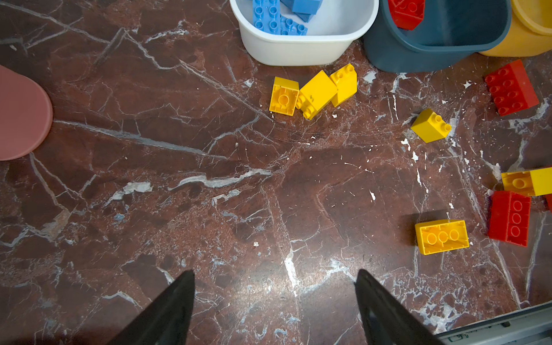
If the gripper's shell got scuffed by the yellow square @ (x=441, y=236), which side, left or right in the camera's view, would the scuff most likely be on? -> Right.
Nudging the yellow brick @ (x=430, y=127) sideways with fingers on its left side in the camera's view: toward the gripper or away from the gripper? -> Away from the gripper.
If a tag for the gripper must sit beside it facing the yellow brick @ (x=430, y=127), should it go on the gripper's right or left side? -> Right.
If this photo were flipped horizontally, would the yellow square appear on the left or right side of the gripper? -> Left.
